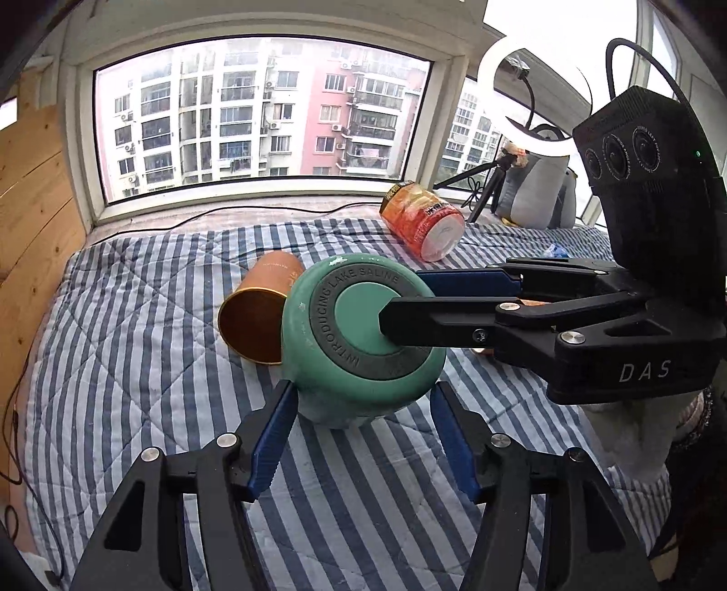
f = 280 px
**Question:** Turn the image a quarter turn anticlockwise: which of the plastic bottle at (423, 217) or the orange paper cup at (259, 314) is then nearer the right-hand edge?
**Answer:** The orange paper cup

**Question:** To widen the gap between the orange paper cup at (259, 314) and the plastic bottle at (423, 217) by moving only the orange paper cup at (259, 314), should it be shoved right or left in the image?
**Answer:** Left

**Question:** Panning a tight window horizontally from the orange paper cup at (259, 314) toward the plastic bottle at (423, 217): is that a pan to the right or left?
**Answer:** Right

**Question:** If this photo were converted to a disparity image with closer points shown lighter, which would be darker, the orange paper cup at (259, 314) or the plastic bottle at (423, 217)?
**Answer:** The plastic bottle

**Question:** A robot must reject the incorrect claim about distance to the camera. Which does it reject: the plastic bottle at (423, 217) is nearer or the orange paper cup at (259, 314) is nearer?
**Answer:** The plastic bottle is nearer

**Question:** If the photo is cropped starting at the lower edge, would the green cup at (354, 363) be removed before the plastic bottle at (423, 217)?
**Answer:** Yes

